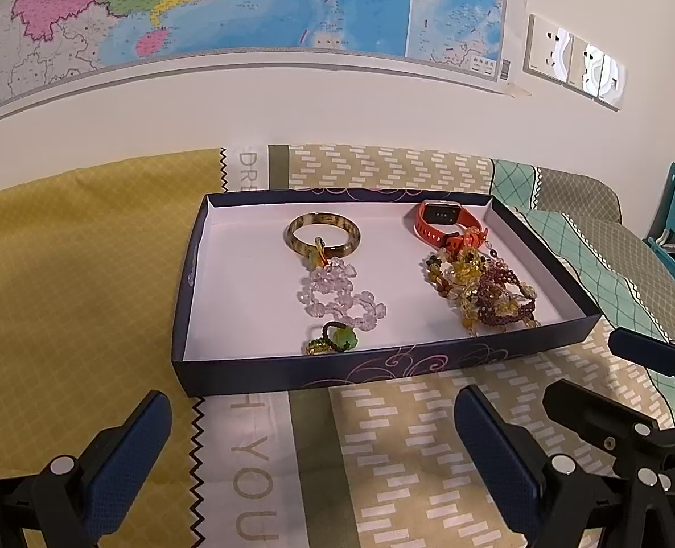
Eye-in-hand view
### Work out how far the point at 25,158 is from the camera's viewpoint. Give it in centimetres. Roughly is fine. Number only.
29

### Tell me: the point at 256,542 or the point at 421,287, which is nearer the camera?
point at 256,542

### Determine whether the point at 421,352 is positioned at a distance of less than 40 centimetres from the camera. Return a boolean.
True

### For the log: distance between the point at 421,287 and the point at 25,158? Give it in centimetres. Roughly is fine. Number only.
48

